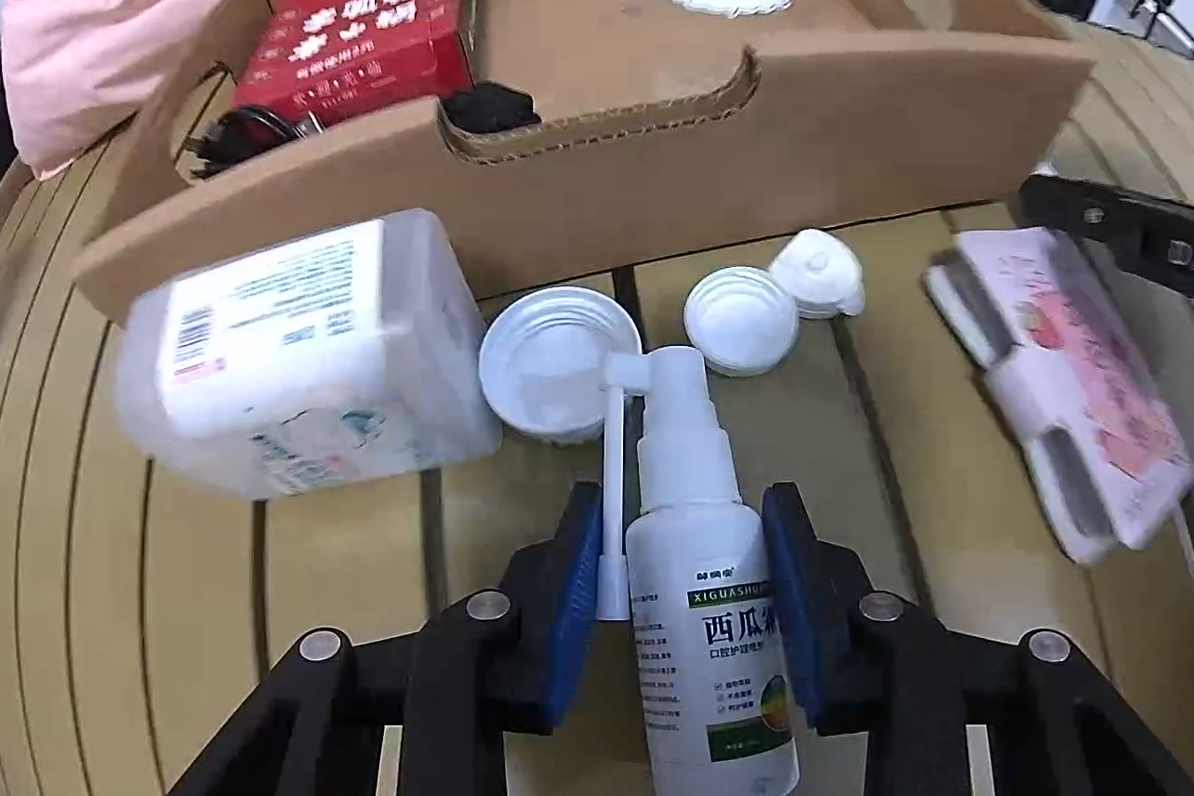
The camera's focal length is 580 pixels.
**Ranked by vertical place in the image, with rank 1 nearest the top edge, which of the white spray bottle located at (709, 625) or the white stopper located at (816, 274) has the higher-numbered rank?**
the white spray bottle

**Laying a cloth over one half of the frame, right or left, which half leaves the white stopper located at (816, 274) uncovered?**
left

